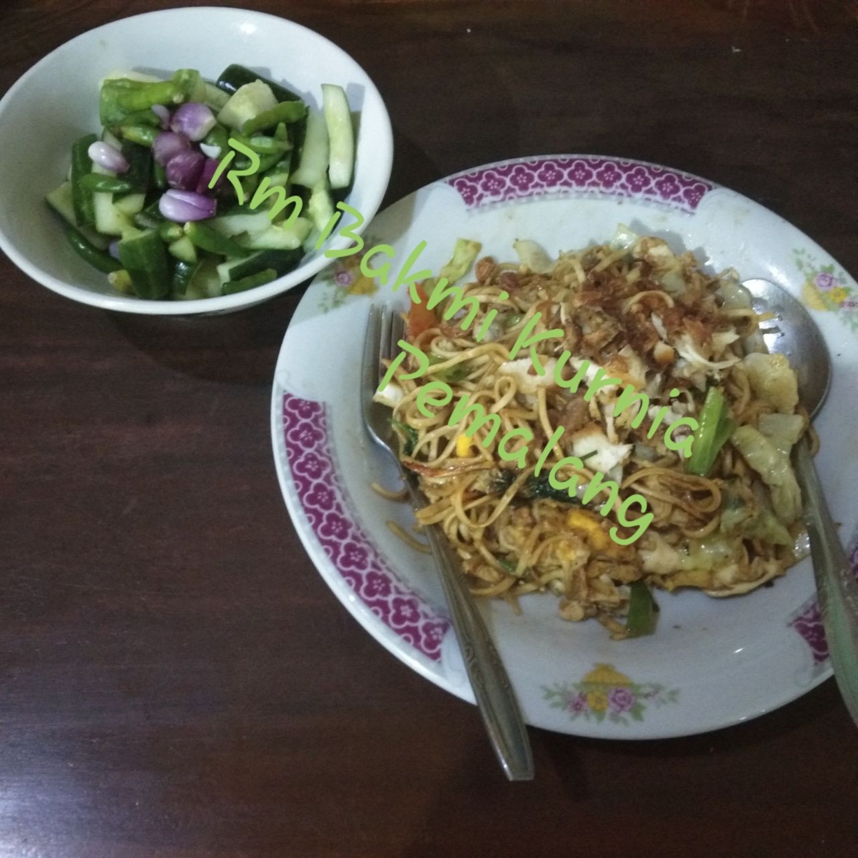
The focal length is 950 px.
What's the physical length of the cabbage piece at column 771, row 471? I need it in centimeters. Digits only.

4.1

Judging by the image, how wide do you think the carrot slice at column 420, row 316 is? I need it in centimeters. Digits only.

1.2

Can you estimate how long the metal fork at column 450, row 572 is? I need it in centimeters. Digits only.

16.7

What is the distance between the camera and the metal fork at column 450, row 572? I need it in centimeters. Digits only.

34.0

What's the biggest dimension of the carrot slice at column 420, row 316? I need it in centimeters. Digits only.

2.4

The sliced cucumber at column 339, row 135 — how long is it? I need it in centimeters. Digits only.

4.4

